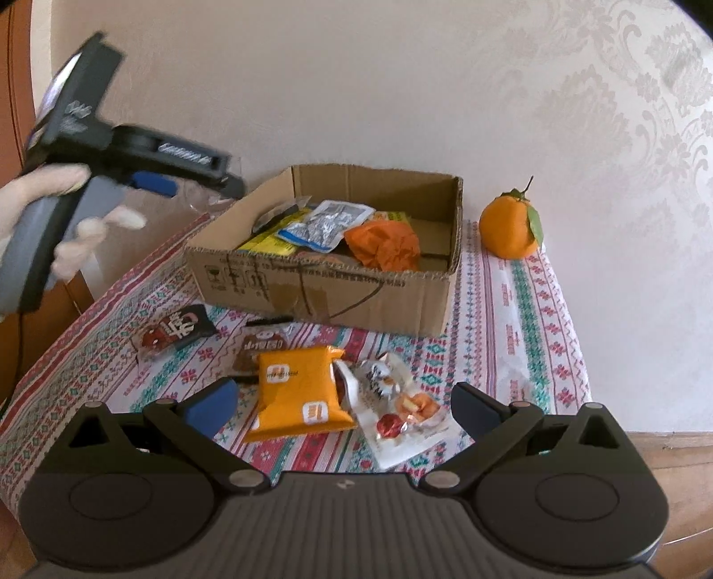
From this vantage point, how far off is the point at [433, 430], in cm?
I'd say 20.1 centimeters.

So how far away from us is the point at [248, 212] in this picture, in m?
Depth: 0.392 meters.

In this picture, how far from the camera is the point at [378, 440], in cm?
Around 19.4 centimeters.

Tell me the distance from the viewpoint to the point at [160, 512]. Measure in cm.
It's about 4.2 centimeters away.

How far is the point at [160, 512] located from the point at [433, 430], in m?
It comes to 0.188 meters.

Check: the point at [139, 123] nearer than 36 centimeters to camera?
no

